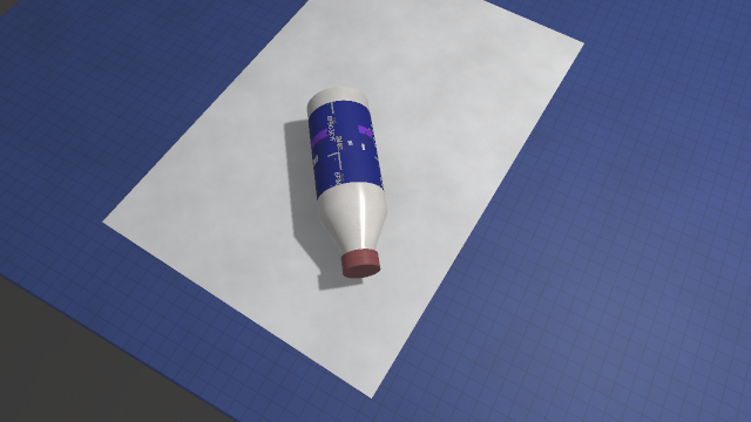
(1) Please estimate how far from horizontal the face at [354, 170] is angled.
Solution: Around 12°.
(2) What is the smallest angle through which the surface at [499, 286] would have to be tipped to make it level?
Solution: Around 0°.
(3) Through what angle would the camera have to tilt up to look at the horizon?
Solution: Around 64°.
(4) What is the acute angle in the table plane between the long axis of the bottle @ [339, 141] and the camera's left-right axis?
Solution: Around 82°.
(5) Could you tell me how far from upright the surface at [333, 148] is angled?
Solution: Around 72°.
